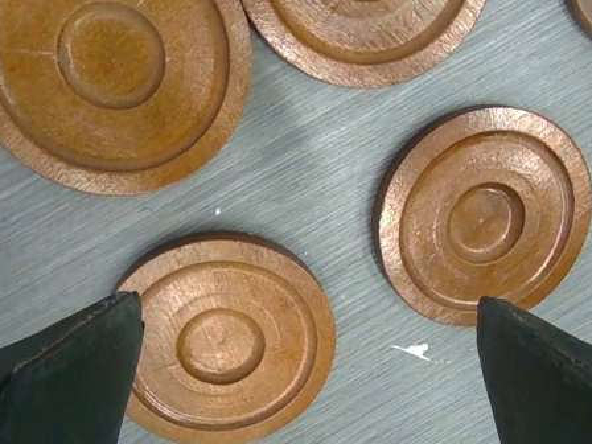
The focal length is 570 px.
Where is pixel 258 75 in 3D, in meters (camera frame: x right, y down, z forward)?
(-0.016, -0.061, 0.243)

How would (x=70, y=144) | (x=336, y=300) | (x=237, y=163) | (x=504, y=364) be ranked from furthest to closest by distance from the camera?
(x=336, y=300)
(x=237, y=163)
(x=70, y=144)
(x=504, y=364)

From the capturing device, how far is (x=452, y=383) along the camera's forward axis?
305 millimetres

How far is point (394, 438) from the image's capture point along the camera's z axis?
0.310 m

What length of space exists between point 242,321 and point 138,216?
0.067 meters

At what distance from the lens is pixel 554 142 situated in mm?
262

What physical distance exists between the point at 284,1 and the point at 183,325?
146 millimetres

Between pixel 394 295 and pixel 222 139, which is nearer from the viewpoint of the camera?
pixel 222 139

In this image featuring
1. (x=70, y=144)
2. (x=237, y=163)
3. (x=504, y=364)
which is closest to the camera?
(x=504, y=364)

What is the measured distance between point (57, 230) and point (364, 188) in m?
0.137

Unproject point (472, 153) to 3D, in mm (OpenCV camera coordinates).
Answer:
(81, -31, 259)

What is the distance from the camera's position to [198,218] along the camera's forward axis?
0.845 feet

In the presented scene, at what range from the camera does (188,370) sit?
26.8cm

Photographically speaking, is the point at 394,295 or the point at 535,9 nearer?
the point at 535,9

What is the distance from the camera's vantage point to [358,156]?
0.260 m

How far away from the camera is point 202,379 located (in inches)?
10.67

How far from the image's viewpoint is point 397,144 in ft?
0.857

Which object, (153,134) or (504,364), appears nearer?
(504,364)

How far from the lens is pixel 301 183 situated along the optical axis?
26.0 cm

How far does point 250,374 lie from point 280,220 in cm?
7.6

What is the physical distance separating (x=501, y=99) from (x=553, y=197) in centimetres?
5.4

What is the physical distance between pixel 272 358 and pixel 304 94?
124mm

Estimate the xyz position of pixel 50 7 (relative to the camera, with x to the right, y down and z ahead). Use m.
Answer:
(-0.091, -0.080, 0.216)
